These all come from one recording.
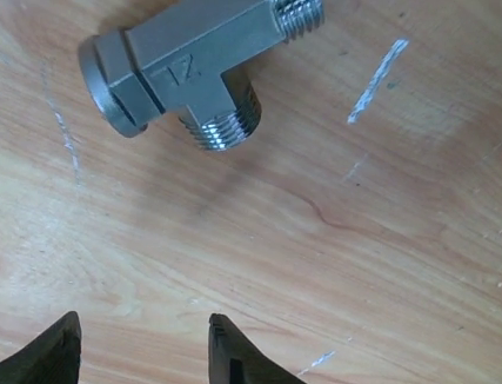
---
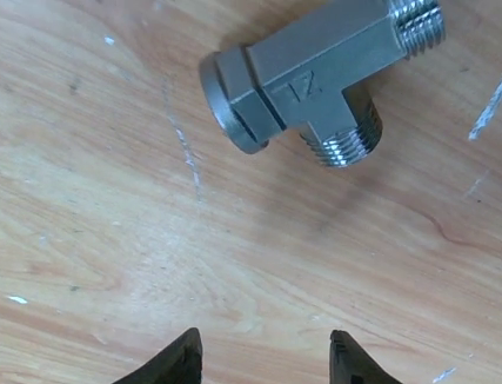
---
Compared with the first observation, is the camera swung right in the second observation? no
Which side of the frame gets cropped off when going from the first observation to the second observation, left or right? right
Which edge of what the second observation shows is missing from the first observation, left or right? left
